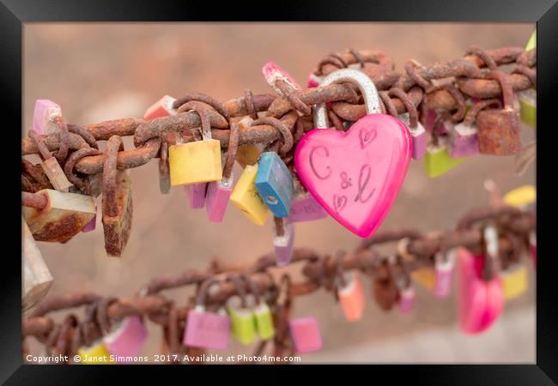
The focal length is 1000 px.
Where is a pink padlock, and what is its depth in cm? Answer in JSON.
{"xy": [354, 161], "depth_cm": 48.4}
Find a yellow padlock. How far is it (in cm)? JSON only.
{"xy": [196, 158], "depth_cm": 47.3}
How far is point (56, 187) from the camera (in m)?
0.469
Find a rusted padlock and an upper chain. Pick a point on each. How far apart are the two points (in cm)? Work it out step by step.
Rusted padlock: pixel (116, 201), depth ≈ 47.1 cm
Upper chain: pixel (288, 107), depth ≈ 49.0 cm
Gap across the image ≈ 9.3 cm
Depth gap = 49.0 − 47.1 = 1.9 cm
Total distance = √(gap across the image² + depth gap²) = √(9.3² + 1.9²) = 9.5 cm
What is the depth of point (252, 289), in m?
0.656
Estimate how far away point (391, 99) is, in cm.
50.3
